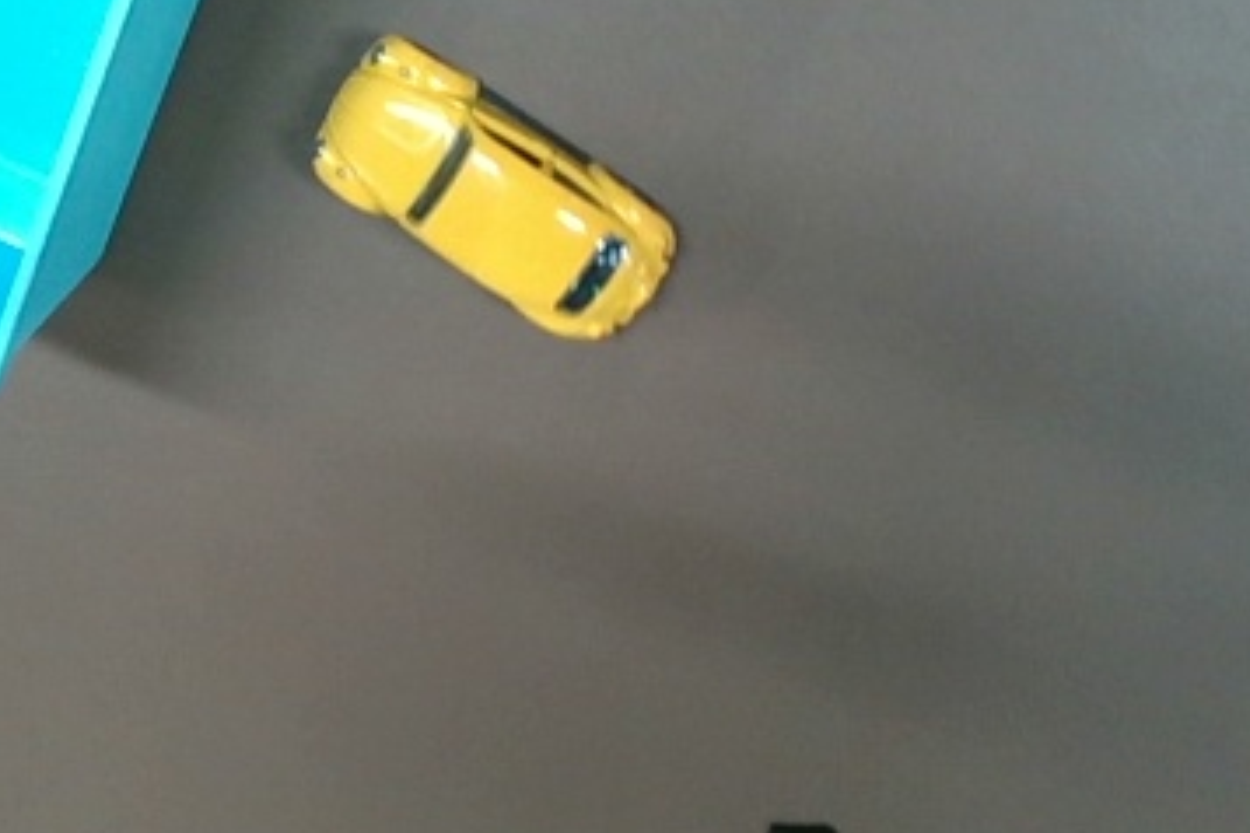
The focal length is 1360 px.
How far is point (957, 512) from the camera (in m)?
0.417
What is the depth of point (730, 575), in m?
0.430
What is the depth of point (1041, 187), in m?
0.384
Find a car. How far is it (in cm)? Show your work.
Location: (491, 232)
Opposite edges: (338, 94), (652, 298)
Apparent size = sqrt((652 - 338)^2 + (298 - 94)^2) = 374 px
Physical size: about 10.5 cm
Distance = focal length * physical size / apparent size = 1360 * 10.5 / 374 = 38.2 cm
